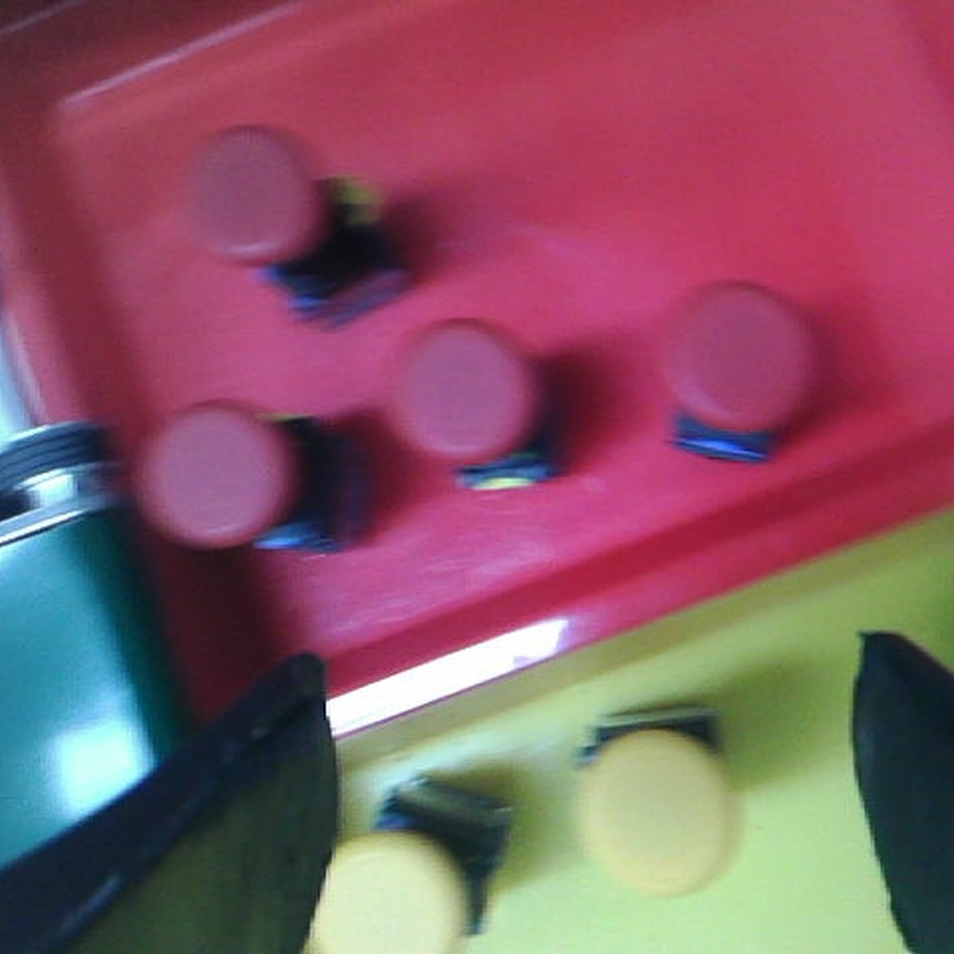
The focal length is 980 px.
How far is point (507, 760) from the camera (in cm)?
30.8
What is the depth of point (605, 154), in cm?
33.0
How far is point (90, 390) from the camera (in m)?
0.308
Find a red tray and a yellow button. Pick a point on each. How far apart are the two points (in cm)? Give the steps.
Red tray: pixel (883, 159), depth: about 32.2 cm
Yellow button: pixel (654, 799), depth: about 23.2 cm
Offset in the image plane: about 19.5 cm
Depth offset = 32.2 - 23.2 = 9.0 cm
Distance = sqrt(offset in the image plane^2 + depth offset^2) = sqrt(19.5^2 + 9.0^2) = 21.5 cm
